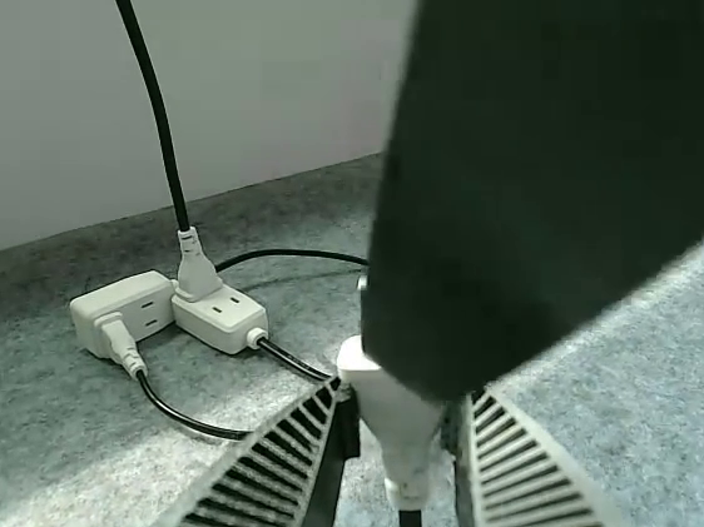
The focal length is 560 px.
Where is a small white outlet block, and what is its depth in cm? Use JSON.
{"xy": [221, 319], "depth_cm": 29.0}
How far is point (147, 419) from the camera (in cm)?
25.7
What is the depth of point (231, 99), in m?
0.445
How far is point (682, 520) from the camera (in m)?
0.225
